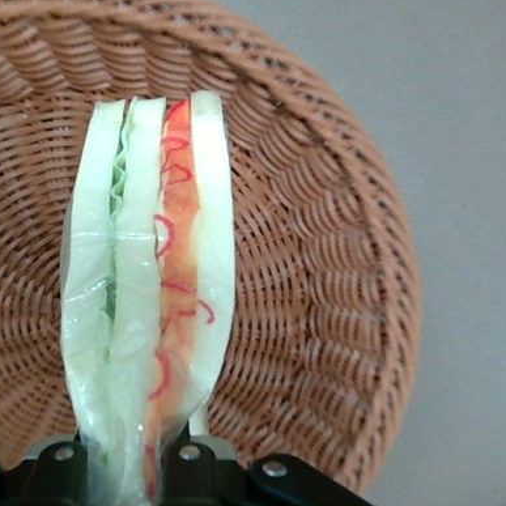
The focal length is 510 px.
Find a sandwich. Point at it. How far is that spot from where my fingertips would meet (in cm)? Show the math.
Where the fingertips would meet: pixel (142, 415), depth ≈ 16.3 cm
Sandwich: pixel (151, 285), depth ≈ 14.0 cm
Forward = object depth - fingertip depth = 14.0 - 16.3 = -2.3 cm
Right of the fingertips ≈ 0.4 cm
Down from the fingertips ≈ -4.3 cm
Total distance = √(forward² + right² + down²) = √((-2.3)² + 0.4² + (-4.3)²) = 4.9 cm
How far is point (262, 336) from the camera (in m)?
0.259
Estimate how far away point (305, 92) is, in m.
0.200
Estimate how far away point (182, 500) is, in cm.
9.5
